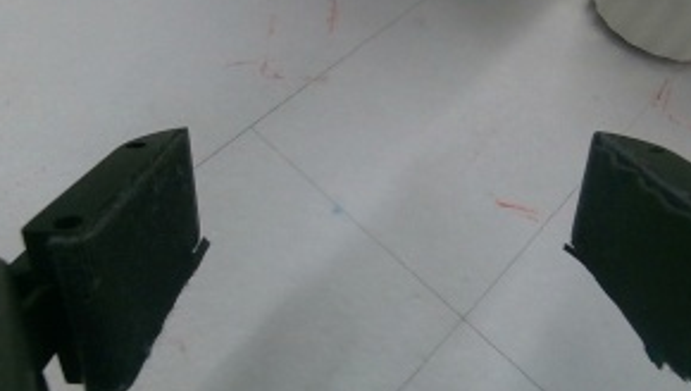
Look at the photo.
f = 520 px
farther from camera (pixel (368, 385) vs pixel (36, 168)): pixel (36, 168)
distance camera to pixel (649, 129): 0.182 meters
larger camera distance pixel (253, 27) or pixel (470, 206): pixel (253, 27)
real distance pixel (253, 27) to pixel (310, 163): 0.063 meters
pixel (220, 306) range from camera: 0.143 meters
